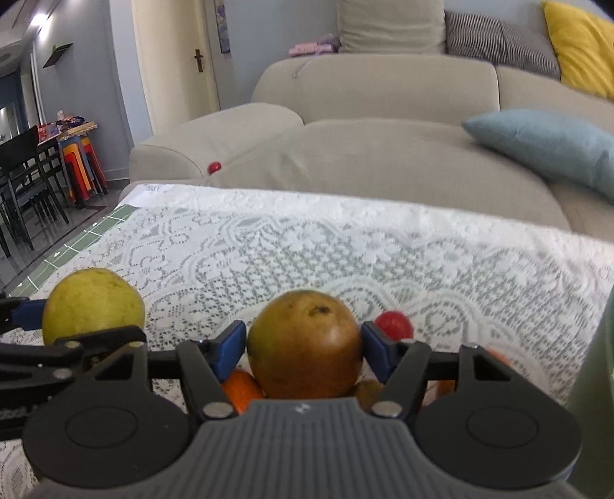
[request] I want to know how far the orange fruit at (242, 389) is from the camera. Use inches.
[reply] 4.8 inches
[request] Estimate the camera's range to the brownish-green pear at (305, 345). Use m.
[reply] 0.111 meters
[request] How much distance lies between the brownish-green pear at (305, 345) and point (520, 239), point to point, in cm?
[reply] 29.4 centimeters
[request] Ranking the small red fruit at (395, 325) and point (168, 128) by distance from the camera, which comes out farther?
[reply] point (168, 128)
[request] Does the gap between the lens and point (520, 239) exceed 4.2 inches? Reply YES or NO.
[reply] YES
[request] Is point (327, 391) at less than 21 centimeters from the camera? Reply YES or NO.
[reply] YES
